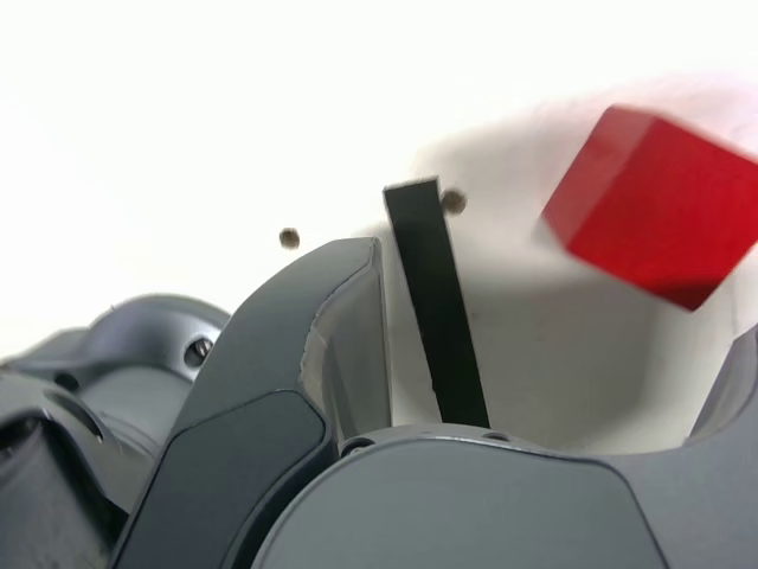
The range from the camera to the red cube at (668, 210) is 0.11 m.
